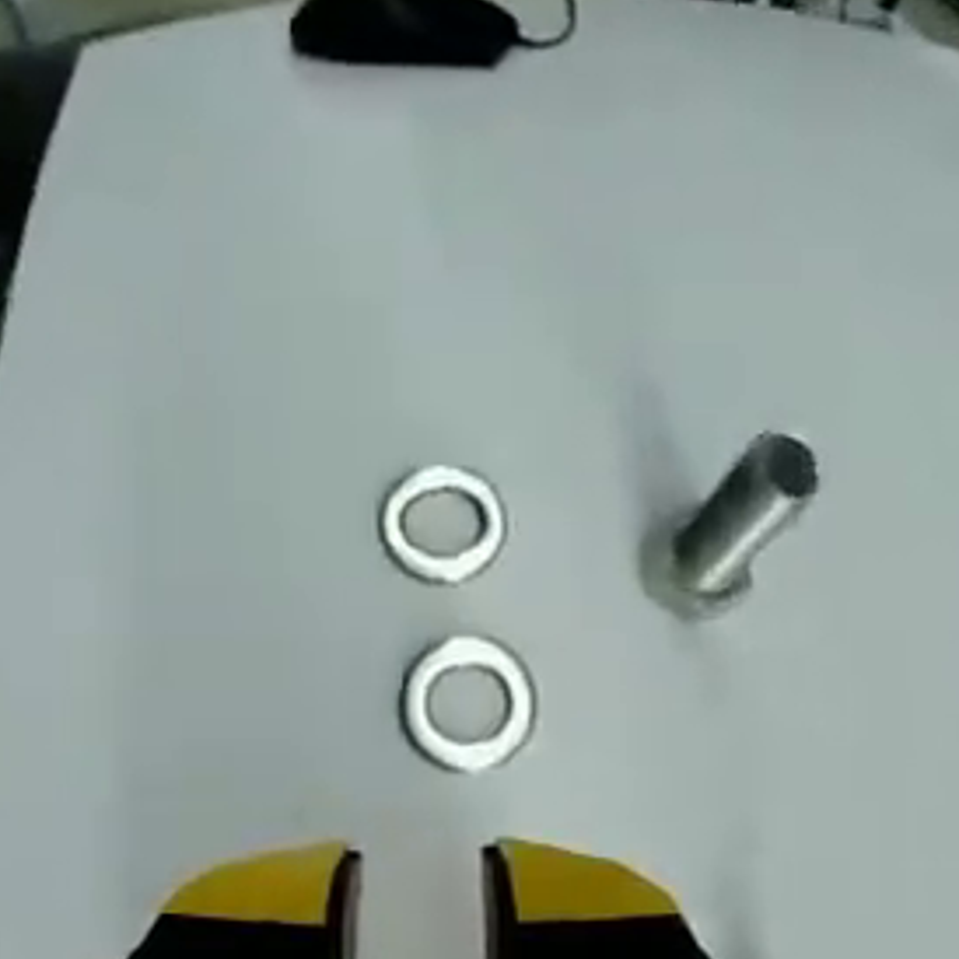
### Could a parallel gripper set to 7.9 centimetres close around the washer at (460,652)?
Yes

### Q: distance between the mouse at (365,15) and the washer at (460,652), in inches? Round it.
Approximately 12 inches

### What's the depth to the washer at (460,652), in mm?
Approximately 196 millimetres

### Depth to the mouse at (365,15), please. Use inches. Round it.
Approximately 12 inches

